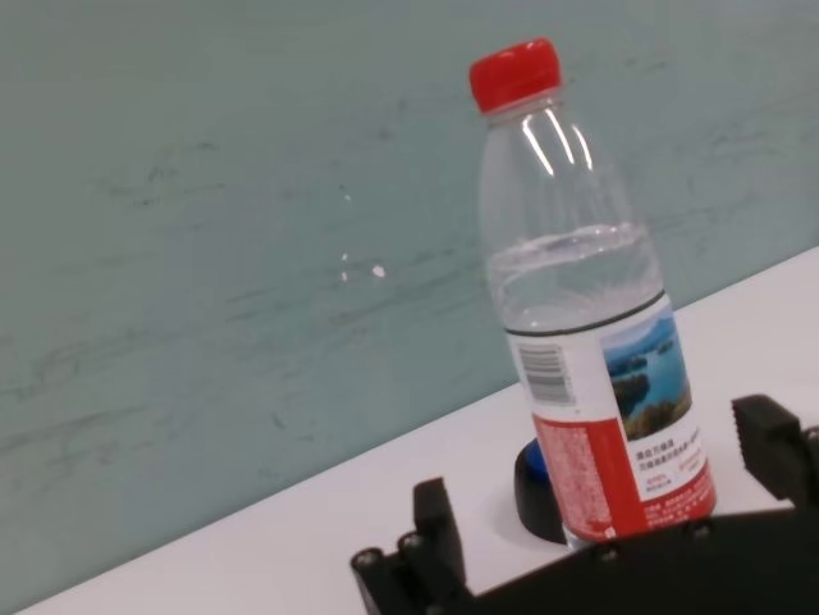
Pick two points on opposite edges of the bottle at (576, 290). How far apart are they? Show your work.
Physical size ≈ 6.2 cm
Opposite edges: (498, 314), (658, 266)
Size in pixels = √((658 − 498)² + (314 − 266)²) = 167 px
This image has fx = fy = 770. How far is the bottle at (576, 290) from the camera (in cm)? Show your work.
Depth = focal length × physical size / size in pixels = 770 × 6.2 / 167 = 28.6 cm
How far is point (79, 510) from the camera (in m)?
0.505
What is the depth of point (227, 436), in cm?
53.7
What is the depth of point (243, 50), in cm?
51.3
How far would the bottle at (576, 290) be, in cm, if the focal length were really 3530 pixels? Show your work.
Depth = focal length × physical size / size in pixels = 3530 × 6.2 / 167 = 131.1 cm
